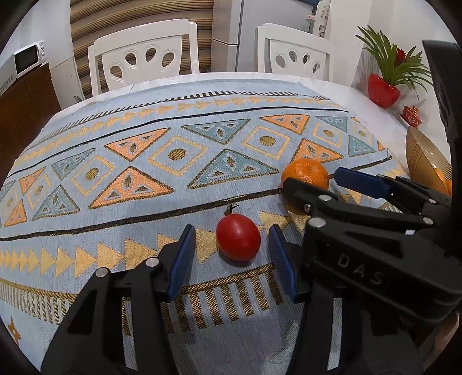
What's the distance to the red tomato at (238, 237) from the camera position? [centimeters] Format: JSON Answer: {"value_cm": 10.2}
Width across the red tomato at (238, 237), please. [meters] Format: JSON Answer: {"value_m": 0.032}
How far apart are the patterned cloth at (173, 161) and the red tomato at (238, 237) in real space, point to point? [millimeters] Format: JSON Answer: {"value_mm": 101}
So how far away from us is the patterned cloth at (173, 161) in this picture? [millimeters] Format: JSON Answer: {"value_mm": 164}
